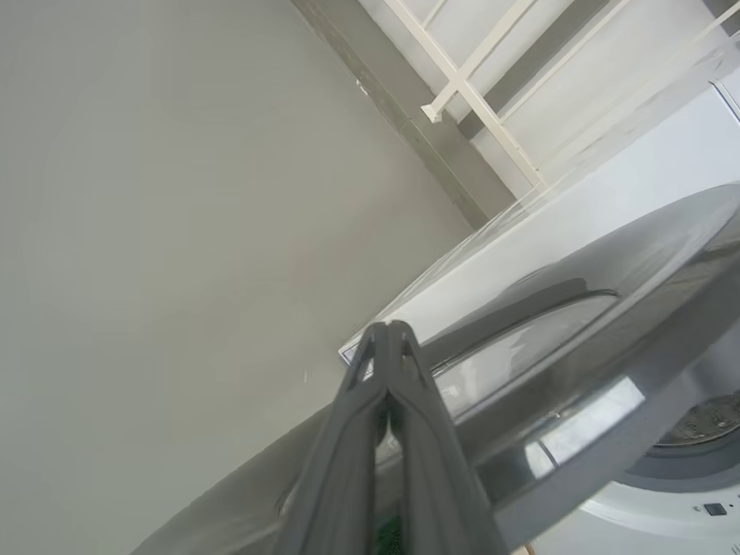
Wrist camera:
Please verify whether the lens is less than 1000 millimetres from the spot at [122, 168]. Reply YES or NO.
YES
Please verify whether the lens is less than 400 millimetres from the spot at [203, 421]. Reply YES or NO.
NO
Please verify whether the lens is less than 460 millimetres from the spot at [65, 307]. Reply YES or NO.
NO
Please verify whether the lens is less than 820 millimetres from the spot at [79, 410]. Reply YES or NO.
YES
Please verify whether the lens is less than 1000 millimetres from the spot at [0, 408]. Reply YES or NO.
YES
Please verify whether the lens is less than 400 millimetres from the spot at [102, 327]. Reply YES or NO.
NO
